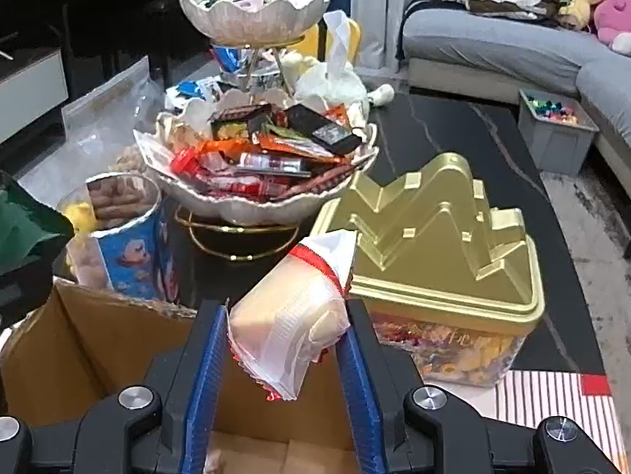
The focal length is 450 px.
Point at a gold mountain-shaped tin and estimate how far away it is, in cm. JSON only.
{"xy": [447, 276], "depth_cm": 32.2}
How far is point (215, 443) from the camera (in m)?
0.312
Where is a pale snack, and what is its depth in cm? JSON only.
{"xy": [292, 315], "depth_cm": 10.8}
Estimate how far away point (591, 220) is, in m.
1.212
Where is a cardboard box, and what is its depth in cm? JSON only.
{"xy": [288, 461], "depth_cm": 29.5}
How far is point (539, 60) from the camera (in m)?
1.513
